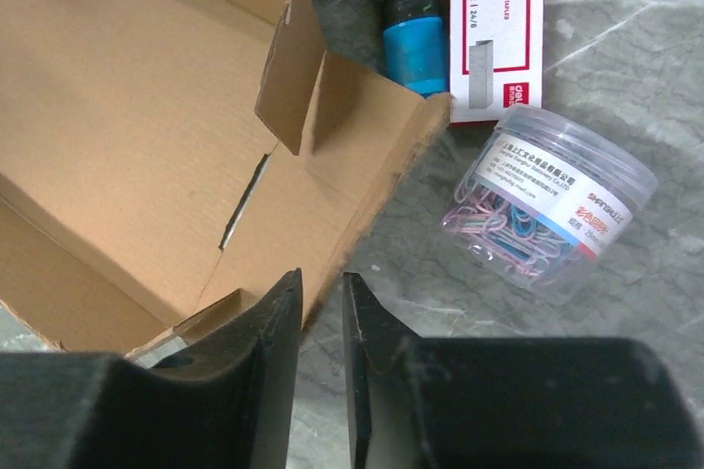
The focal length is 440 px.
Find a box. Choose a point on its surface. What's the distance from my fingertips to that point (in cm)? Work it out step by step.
Where the fingertips would meet: pixel (323, 281), depth ≈ 14.9 cm
Box: pixel (495, 16), depth ≈ 18.0 cm
Ahead = object depth - fingertip depth = 18.0 - 14.9 = 3.1 cm
Right of the fingertips ≈ 7.1 cm
Down from the fingertips ≈ -10.7 cm
Distance = √(ahead² + right² + down²) = √(3.1² + 7.1² + (-10.7)²) = 13.2 cm
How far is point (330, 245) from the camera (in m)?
0.213
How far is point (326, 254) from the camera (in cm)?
21.5
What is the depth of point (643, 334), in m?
0.187
